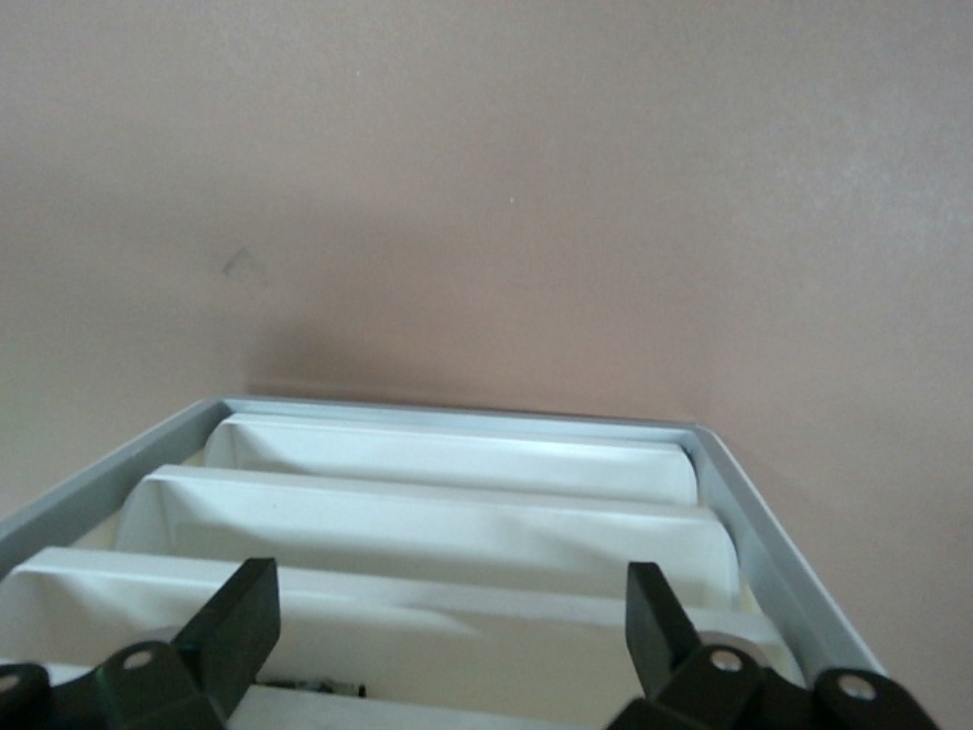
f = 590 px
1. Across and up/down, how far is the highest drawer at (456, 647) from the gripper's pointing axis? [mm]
1 millimeter left, then 27 millimeters down
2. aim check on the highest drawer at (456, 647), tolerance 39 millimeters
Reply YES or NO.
YES
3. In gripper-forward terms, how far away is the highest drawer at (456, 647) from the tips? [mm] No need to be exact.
20 millimeters
